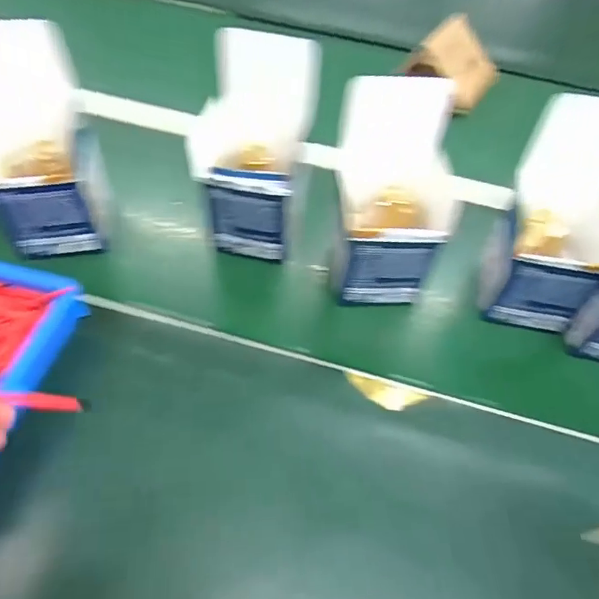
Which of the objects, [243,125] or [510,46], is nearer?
[243,125]

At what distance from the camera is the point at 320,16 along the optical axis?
895mm

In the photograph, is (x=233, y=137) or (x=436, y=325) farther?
(x=436, y=325)

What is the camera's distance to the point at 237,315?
0.568m

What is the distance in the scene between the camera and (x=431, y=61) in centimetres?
63.9

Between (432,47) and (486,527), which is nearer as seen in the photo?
(486,527)

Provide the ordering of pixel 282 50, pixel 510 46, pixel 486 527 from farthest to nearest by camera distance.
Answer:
pixel 510 46
pixel 282 50
pixel 486 527

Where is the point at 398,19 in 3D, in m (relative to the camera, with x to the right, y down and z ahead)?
(0.171, -0.480, 0.871)

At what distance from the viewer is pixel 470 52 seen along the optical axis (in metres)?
0.634

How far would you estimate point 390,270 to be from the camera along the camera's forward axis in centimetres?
45.3

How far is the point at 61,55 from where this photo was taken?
437 mm

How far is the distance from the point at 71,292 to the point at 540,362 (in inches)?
17.87

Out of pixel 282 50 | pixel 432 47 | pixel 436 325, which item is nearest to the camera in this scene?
pixel 282 50

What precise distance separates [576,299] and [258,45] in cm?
34.8

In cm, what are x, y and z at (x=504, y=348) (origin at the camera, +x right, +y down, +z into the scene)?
(21.4, 5.2, 51.2)

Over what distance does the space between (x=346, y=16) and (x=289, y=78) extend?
1.821 ft

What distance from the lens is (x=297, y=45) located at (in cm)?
42.0

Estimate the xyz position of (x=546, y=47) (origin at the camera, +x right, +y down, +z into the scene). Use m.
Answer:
(0.497, -0.505, 1.011)

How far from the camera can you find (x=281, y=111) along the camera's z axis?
1.477ft

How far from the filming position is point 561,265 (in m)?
0.408

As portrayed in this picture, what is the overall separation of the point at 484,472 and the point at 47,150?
47.5cm

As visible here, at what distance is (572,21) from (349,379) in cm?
95.6
